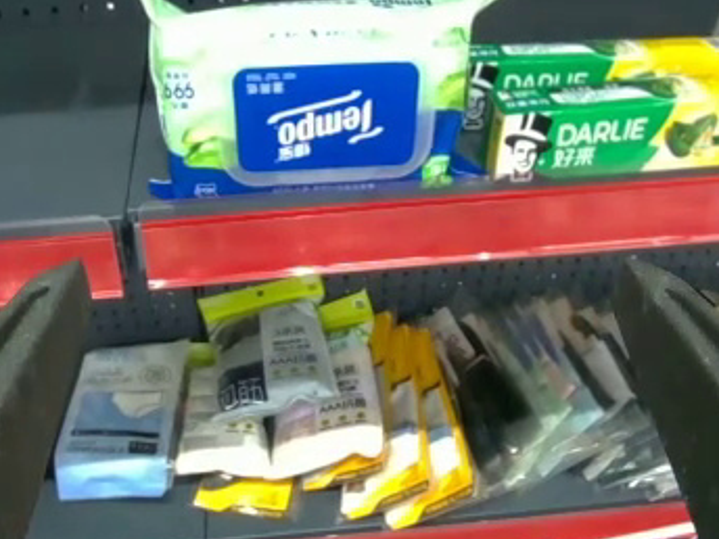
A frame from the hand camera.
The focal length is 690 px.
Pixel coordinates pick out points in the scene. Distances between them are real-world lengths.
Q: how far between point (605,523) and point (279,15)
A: roughly 85.3 cm
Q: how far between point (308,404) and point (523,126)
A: roughly 43.5 cm
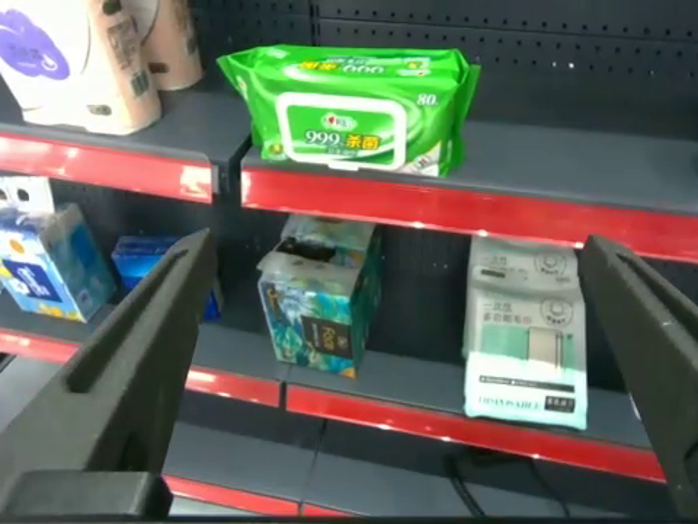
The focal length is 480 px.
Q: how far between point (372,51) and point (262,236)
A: roughly 50.2 cm
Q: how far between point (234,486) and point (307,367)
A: roughly 37.5 cm
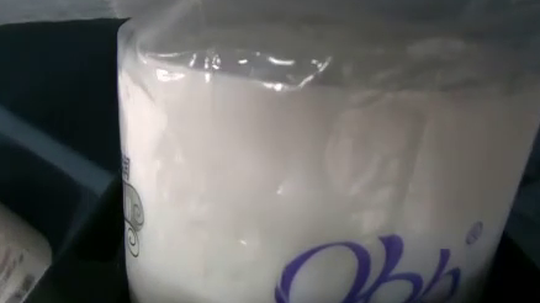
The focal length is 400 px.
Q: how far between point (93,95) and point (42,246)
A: roughly 16.3 cm
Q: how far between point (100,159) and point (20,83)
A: roughly 13.0 cm
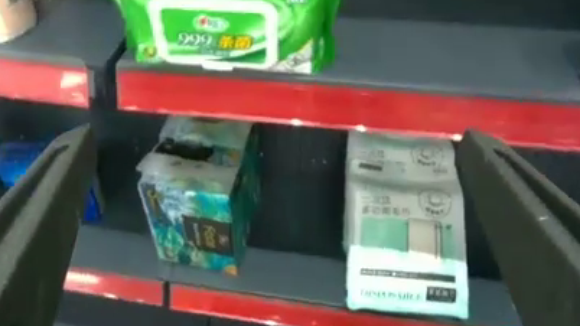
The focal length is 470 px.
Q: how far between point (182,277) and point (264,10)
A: roughly 46.1 cm
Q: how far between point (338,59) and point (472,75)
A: roughly 12.5 cm
